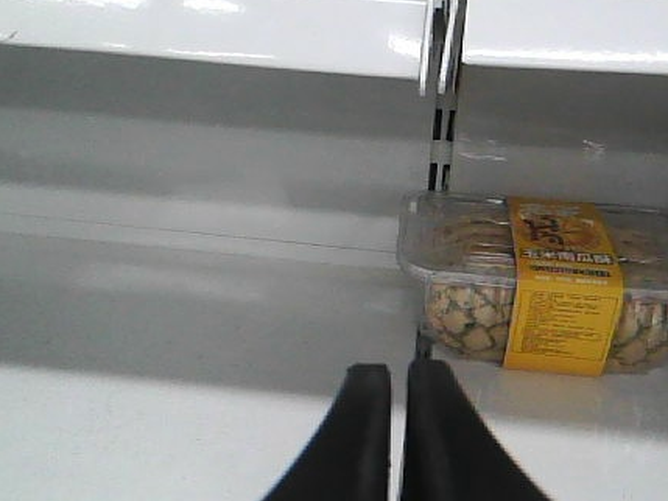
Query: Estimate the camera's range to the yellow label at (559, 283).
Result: Close to 20.4 inches.
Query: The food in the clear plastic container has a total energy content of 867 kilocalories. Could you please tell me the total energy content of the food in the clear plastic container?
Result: The food in the clear plastic container has a total energy content of 867 kilocalories.
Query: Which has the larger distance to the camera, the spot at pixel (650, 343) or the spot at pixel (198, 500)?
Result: The spot at pixel (650, 343), by depth.
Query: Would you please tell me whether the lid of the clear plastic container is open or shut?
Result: The lid of the clear plastic container is shut.
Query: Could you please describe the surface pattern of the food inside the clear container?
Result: A cracked, patchy pattern
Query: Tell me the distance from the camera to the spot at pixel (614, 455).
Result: The camera is 19.4 inches from the spot at pixel (614, 455).
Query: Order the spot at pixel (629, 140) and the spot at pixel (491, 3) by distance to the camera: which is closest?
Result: Pretty sure it's the spot at pixel (491, 3).
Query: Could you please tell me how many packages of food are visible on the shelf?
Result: There is one package of food visible on the shelf.
